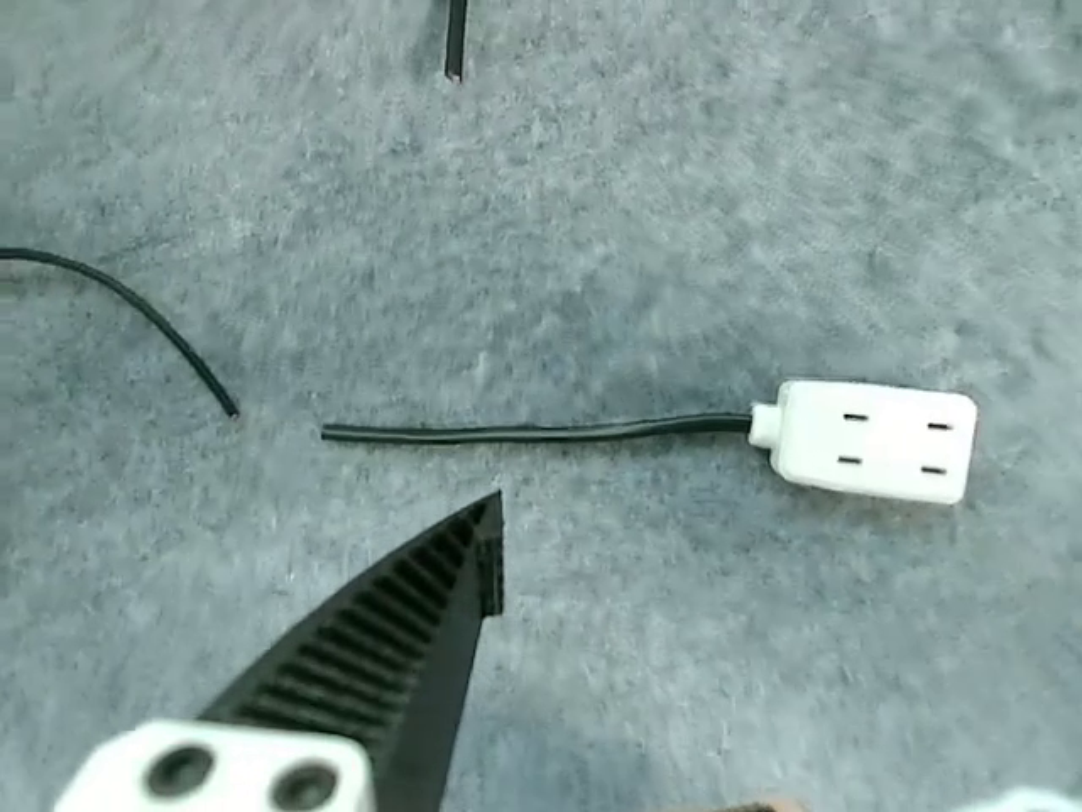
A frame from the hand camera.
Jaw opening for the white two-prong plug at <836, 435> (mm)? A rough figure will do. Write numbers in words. Twenty-nine millimetres.
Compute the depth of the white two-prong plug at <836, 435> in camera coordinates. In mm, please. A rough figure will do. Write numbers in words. Two hundred nine millimetres.
